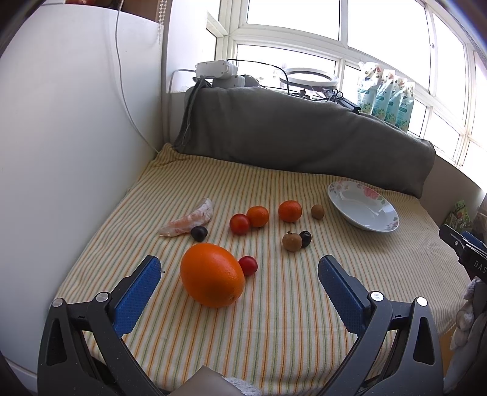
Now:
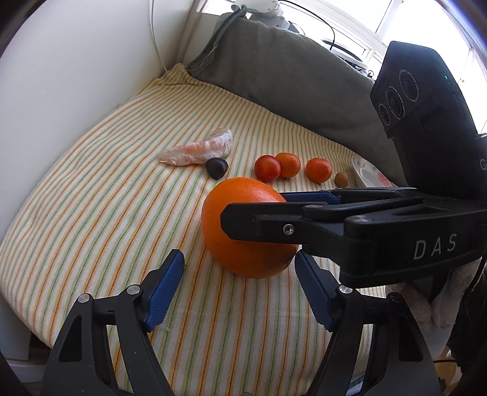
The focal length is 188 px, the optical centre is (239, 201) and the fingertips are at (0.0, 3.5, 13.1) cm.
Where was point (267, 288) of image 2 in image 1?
[233, 313]
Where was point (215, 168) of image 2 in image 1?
[197, 234]
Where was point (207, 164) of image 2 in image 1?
[191, 232]
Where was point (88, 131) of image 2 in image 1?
[108, 216]
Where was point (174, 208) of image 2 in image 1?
[169, 269]
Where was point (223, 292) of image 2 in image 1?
[200, 318]
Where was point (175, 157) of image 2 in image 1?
[169, 231]
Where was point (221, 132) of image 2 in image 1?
[201, 203]
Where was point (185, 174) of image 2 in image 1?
[177, 242]
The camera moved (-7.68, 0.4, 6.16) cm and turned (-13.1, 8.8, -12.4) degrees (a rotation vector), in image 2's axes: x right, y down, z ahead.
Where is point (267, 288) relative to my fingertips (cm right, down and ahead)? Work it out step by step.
In image 1: (233, 313)
Lens distortion: too large to triangulate
Depth: about 13.0 cm
Right of the camera: about 2.1 cm
Down from the camera: about 6.6 cm
From the fingertips = (right, down, depth) - fingertips = (2.1, 6.6, 13.0) - (0.0, 3.5, 13.1) = (2.1, 3.1, -0.1) cm
Between the fingers? no
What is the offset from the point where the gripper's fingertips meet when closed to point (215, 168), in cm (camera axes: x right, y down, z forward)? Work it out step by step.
In image 1: (197, 234)
Lens distortion: small
With the camera's turn undone = (197, 234) rotated by (13.1, -8.8, 12.4) degrees = (164, 178)
Parallax in x = 164 - 215 = -51 px
Pixels from centre = 164 - 239 = -75 px
Depth = (focal length * move right - pixels from centre * move ahead) / parallax = (188 * (-7.68) - (-75) * 6.16) / (-51) = (-1443.84 - (-462)) / (-51) = -981.84 / (-51) = 19.3 cm
Right of the camera = (x - centre x) * depth / focal length = (215 - 239) * 19.3 / 188 = -2.5 cm
Down from the camera = (y - centre y) * depth / focal length = (168 - 201) * 19.3 / 188 = -3.4 cm
From the fingertips = (right, down, depth) - fingertips = (-2.5, -3.4, 19.3) - (0.0, 3.5, 13.1) = (-2.5, -6.9, 6.2) cm
Between the fingers? no
